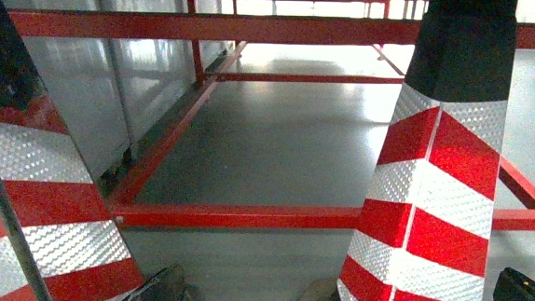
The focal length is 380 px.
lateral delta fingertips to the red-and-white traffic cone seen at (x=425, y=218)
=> Right: 15.0 centimeters
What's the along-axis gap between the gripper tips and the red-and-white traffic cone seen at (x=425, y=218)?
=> About 34.3 centimeters
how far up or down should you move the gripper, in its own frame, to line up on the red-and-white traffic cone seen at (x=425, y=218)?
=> Down: 20.6 centimeters
